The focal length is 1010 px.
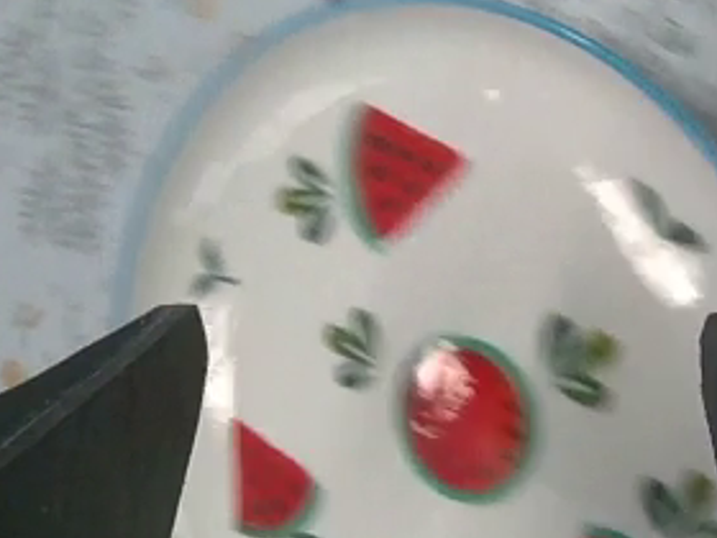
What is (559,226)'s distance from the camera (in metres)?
0.22

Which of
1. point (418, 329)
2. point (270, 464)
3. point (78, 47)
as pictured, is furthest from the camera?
point (78, 47)

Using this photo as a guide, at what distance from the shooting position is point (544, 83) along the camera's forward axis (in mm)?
215

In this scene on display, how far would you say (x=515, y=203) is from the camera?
0.739ft

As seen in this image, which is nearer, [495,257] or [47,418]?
[47,418]

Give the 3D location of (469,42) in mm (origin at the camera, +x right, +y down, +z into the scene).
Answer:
(26, -52, 226)

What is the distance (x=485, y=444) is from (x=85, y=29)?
0.19 metres

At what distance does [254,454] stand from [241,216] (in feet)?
0.22

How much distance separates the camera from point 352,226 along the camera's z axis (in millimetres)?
256

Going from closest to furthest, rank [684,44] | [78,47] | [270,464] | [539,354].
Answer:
[684,44], [539,354], [270,464], [78,47]

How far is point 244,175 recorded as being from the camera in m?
0.28

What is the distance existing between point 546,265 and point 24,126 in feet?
0.69

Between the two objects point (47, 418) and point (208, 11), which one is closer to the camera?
point (47, 418)

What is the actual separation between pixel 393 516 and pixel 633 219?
0.10 metres

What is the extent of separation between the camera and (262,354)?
0.927 ft

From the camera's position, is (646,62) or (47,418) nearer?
(47,418)

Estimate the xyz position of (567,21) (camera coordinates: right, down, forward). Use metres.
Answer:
(0.047, -0.056, 0.220)

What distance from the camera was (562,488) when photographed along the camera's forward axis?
22.7cm

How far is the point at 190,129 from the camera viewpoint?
28.5 centimetres

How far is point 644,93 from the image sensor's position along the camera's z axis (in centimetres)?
19.8

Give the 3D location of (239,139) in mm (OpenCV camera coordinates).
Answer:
(-31, -35, 272)

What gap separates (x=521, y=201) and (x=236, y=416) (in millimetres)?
113

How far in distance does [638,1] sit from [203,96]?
137mm
